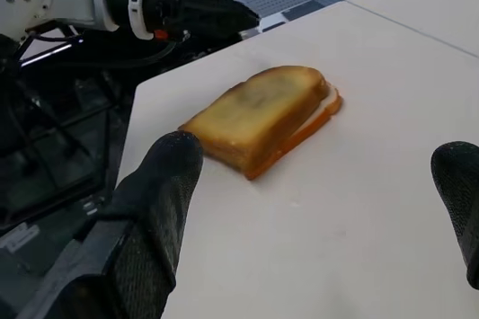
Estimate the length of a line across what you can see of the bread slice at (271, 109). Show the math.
Real span: about 14.1 cm
Endpoints: (213, 156), (319, 72)
Span in the image = sqrt((319 - 213)^2 + (156 - 72)^2) = 135 px
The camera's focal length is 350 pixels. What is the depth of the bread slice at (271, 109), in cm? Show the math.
Distance from the camera = focal length * real span / span in the image = 350 * 14.1 / 135 = 36.6 cm
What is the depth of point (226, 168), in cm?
33.1
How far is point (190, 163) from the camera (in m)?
0.092
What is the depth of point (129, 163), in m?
0.394
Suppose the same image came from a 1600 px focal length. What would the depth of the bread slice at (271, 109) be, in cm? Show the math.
Distance from the camera = focal length * real span / span in the image = 1600 * 14.1 / 135 = 167.1 cm
